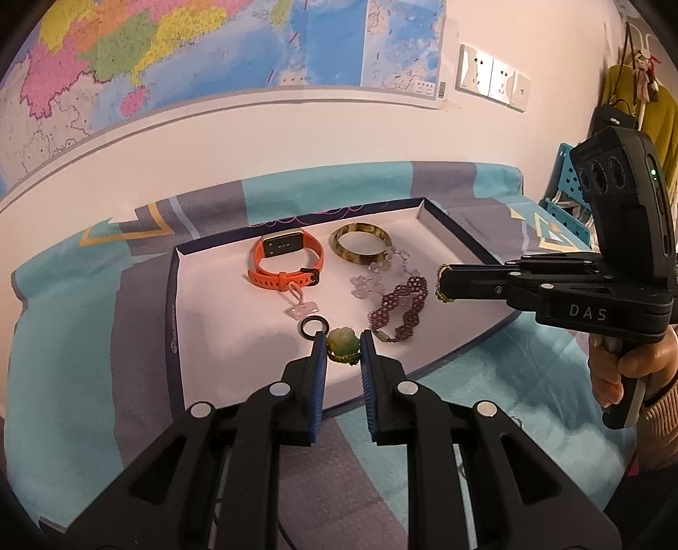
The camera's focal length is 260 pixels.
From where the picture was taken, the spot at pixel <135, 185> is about nine inches away.
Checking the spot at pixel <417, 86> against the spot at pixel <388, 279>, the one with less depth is the spot at pixel <388, 279>.
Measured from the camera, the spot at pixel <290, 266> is ten inches away.
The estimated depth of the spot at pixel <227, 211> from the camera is eleven inches.
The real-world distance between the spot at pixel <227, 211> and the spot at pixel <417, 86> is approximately thirteen inches.
